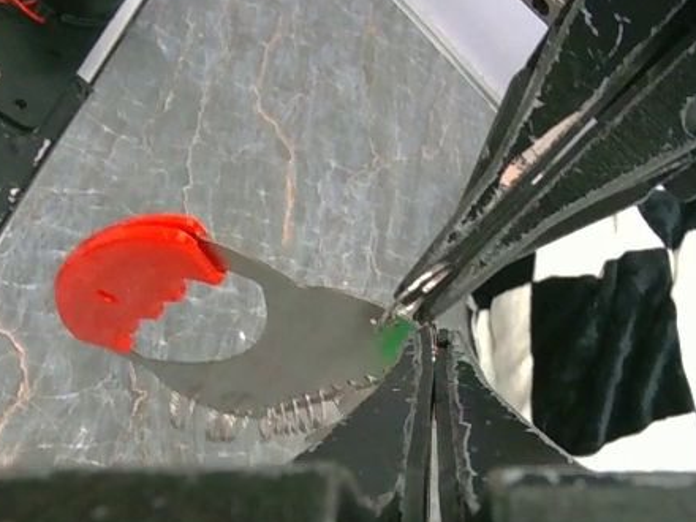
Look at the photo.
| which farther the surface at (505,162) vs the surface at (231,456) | The surface at (231,456) |
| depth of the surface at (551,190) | 0.141 m |
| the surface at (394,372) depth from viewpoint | 0.117 m |
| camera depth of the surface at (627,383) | 0.549 m |
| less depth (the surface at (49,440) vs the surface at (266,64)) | The surface at (49,440) |
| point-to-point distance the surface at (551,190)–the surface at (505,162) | 0.012 m |
